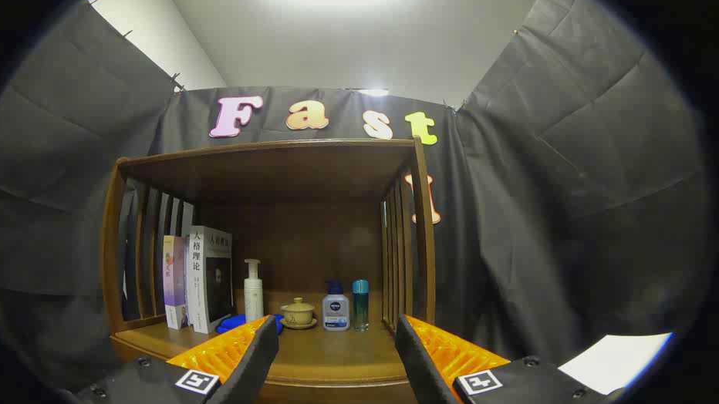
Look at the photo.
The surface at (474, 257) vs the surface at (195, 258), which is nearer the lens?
the surface at (195, 258)

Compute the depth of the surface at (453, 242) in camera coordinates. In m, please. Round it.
around 1.2 m

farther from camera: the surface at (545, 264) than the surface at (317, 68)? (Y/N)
N

